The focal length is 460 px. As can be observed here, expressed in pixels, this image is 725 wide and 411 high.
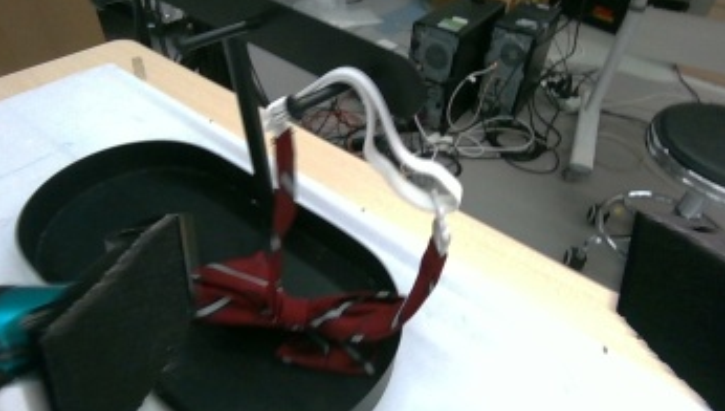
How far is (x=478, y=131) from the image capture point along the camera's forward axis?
5.432ft

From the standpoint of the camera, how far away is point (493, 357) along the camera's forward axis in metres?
0.288

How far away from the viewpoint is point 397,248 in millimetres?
355

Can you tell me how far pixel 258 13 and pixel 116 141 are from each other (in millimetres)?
304

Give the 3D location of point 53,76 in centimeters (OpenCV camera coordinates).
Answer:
(-38.1, -15.9, 55.3)

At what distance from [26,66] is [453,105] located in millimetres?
1587

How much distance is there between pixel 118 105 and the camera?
1.579 feet

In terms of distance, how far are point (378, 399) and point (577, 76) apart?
2.096 meters

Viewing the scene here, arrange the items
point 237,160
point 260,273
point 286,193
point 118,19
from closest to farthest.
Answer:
1. point 286,193
2. point 260,273
3. point 237,160
4. point 118,19

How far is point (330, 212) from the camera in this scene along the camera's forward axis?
38.0cm

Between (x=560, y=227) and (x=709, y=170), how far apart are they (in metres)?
0.505

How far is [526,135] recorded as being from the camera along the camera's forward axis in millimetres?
1657

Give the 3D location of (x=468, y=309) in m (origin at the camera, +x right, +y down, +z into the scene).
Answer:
(0.073, 0.072, 0.315)

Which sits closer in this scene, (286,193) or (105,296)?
(105,296)

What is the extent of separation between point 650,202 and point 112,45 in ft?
4.766

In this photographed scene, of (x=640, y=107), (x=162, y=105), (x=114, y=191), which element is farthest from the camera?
(x=640, y=107)

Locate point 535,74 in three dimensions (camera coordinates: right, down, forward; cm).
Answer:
(64.4, -48.8, 170.8)

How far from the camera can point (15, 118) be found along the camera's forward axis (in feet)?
1.492

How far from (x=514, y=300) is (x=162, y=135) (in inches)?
14.01

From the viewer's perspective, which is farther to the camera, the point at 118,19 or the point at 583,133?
the point at 118,19

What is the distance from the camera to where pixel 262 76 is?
2.026m

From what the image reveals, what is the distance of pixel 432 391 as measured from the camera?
270mm

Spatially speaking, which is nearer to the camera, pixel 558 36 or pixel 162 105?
pixel 162 105
